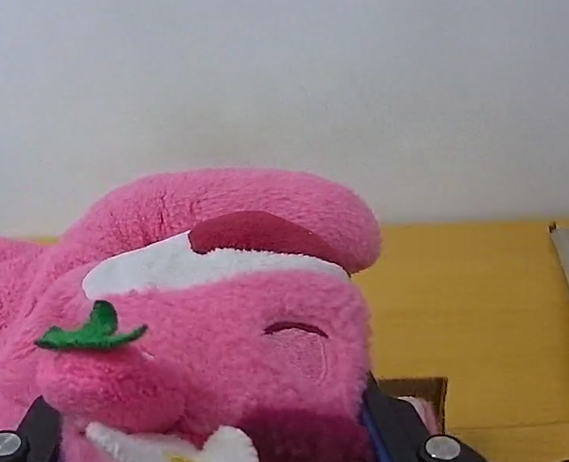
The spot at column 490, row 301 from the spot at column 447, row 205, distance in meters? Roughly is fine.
0.24 m
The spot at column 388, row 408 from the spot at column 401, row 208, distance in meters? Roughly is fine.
0.67 m
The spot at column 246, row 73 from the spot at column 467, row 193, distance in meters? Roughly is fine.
0.38 m
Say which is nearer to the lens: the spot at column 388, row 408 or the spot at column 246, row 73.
The spot at column 388, row 408
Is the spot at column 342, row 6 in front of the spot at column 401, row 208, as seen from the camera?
Yes
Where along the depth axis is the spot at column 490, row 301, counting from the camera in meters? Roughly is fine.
0.52 m
